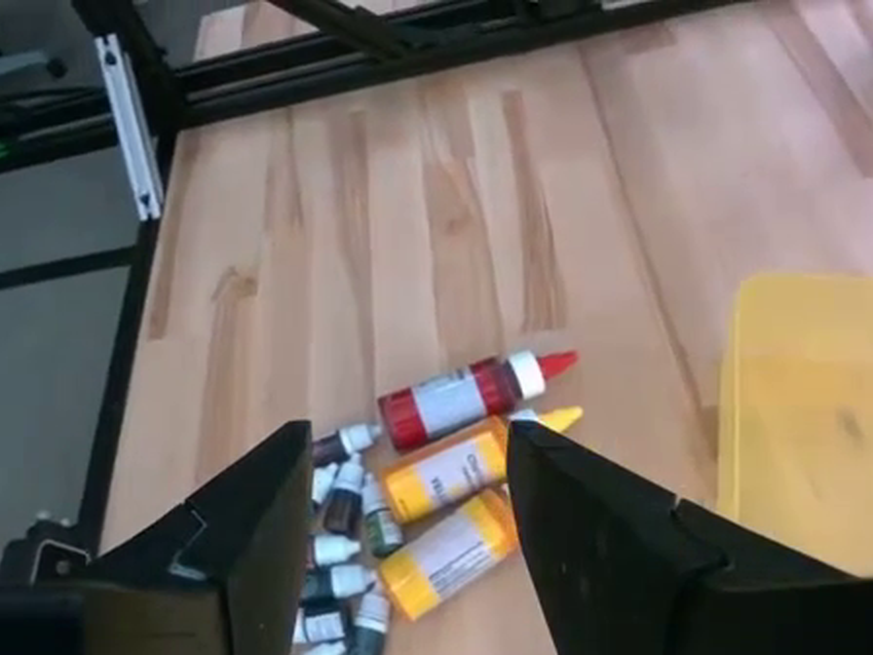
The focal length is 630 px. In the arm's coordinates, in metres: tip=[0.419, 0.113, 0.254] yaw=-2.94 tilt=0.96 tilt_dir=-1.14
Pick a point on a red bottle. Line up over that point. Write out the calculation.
Red bottle: at (456, 404)
Where the gripper would land: (540, 647)
Error right in the image ≈ -0.028 m
Error up in the image ≈ 0.125 m
Image right, in the arm's axes = (cos(yaw), sin(yaw)) = (cos(-2.94), sin(-2.94)) = (-0.980, -0.200)
Image up, in the arm's axes = (-sin(yaw), cos(yaw)) = (0.200, -0.980)
Move = error right · image right + error up · image up = -0.028 · (-0.980, -0.200) + 0.125 · (0.200, -0.980) = (0.052, -0.117) m
Target = tip + move = (0.419, 0.113) + (0.052, -0.117) = (0.471, -0.004) m
Distance to move = √(0.052² + (-0.117)²) = 0.128 m
Lined up to begin with (within 0.02 m)? 0.128 ≥ 0.02, so no
